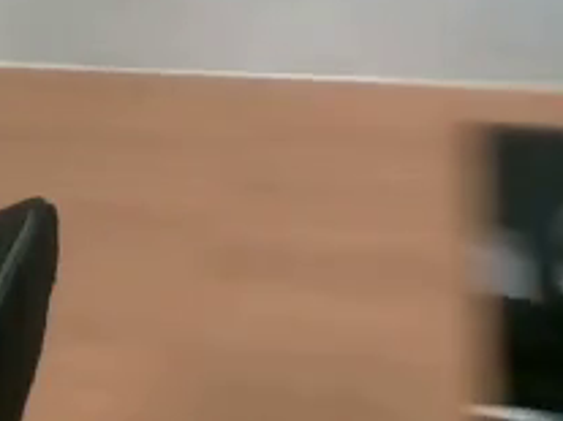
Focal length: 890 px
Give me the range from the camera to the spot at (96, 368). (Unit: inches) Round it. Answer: around 24 inches
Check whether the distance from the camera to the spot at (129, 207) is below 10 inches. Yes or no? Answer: no
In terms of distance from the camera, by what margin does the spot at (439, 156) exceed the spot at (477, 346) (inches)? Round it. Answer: around 5 inches
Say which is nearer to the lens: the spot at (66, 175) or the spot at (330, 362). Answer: the spot at (330, 362)
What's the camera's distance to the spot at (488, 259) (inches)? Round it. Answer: around 25 inches
